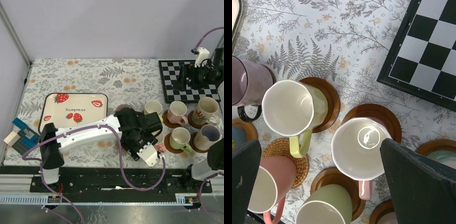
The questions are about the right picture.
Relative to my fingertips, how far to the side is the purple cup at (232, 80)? 18.2 cm left
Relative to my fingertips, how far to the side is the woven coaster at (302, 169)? 3.9 cm left
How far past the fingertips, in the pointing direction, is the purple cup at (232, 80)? roughly 25.2 cm
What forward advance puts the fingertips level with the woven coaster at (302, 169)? roughly 11.2 cm
